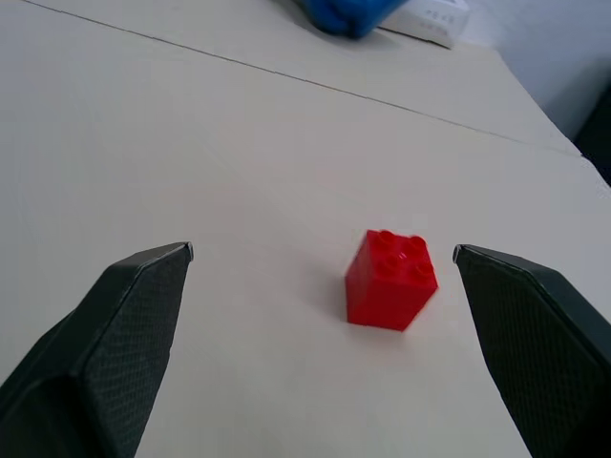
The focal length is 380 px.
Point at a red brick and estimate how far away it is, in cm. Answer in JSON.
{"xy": [390, 280], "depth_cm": 16.7}
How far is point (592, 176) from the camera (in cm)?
40.4
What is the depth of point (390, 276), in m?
0.168
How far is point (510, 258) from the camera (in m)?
0.081
